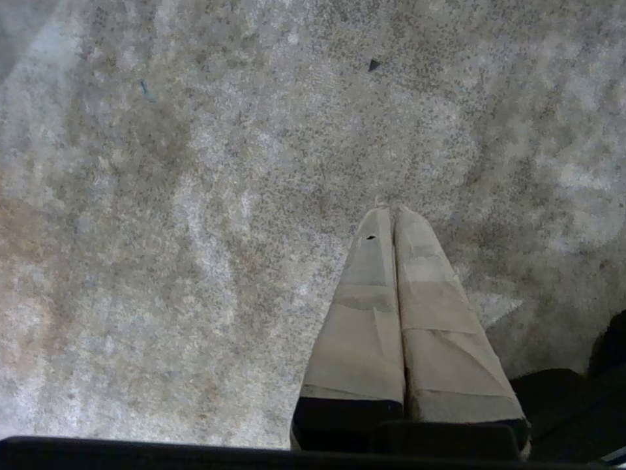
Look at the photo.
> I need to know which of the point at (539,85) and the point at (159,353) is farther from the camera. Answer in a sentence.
That would be the point at (159,353).
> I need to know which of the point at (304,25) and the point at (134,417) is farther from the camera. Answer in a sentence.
That would be the point at (134,417).
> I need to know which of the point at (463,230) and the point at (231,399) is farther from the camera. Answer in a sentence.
That would be the point at (231,399).
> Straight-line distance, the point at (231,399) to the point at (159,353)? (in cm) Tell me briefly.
Straight line: 10.9 centimetres.
